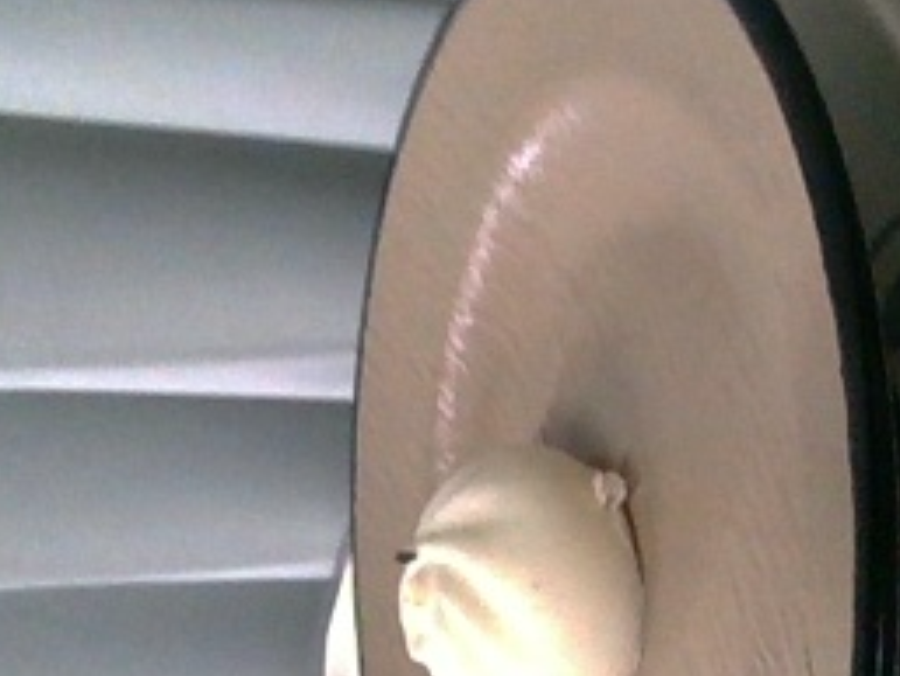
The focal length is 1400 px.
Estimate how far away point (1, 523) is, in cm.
52.1
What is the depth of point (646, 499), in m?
0.256
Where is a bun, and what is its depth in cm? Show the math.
Pixel: (516, 597)
Endpoints: (400, 595), (642, 595)
Size in the image = 642 - 400 = 242 px
Actual size ≈ 4.4 cm
Depth = focal length · actual size / size in the image = 1400 · 4.4 / 242 = 25.5 cm
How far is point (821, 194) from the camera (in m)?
0.158
